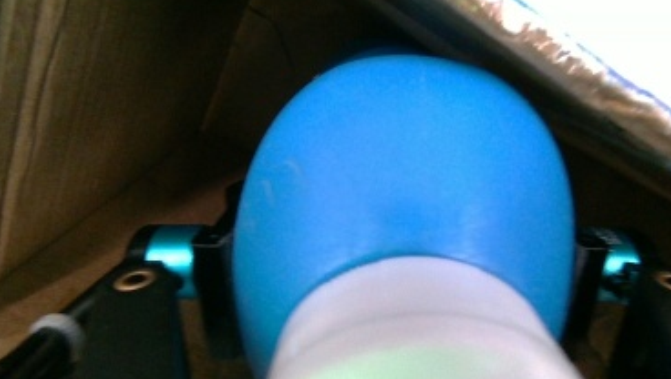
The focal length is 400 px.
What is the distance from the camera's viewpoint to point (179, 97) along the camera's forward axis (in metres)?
0.155

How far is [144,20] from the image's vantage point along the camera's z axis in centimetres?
10.1

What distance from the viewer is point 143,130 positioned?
5.12 inches

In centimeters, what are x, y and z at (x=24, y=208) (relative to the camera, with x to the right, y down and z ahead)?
(-6.5, 0.4, 8.4)

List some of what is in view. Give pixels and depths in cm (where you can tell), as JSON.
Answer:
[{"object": "bulb", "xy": [407, 186]}, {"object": "brown cardboard box", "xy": [70, 113], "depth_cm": 8.6}]

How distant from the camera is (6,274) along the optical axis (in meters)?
0.089

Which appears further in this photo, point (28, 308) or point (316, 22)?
point (316, 22)

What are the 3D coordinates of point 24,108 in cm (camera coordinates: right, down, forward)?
(-5.5, -1.4, 7.1)

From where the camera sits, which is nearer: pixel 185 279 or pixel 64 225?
pixel 185 279

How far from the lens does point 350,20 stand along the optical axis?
0.198m

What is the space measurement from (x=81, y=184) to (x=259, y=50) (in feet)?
0.409

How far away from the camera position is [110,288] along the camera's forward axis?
0.228 ft

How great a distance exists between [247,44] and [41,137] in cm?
13.9

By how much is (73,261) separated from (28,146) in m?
0.037

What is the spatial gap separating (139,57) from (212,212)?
6.6 centimetres

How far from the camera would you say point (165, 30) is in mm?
116

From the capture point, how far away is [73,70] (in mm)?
80

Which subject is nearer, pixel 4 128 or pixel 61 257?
pixel 4 128
